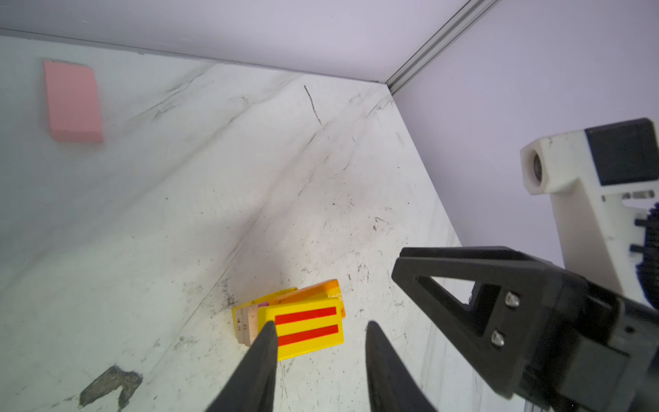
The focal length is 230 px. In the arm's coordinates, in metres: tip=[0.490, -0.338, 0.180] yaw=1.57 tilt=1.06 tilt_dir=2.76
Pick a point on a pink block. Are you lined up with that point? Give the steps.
Pink block: at (72, 95)
Spot straight below the gripper: (237, 335)
Offset right in the image ≈ -0.154 m
Offset up in the image ≈ 0.164 m
Image right, in the arm's axes = (cos(yaw), sin(yaw)) = (cos(1.57), sin(1.57)) = (0.001, 1.000)
Image up, in the arm's axes = (-sin(yaw), cos(yaw)) = (-1.000, 0.001)
Move = offset right × image right + offset up × image up = -0.154 × (0.001, 1.000) + 0.164 × (-1.000, 0.001) = (-0.164, -0.154) m
New position = tip + move = (0.490, -0.338) + (-0.164, -0.154) = (0.326, -0.492) m
Length of the move = √((-0.164)² + (-0.154)²) = 0.225 m
Lined up (within 0.02 m)? 0.225 ≥ 0.02, so no
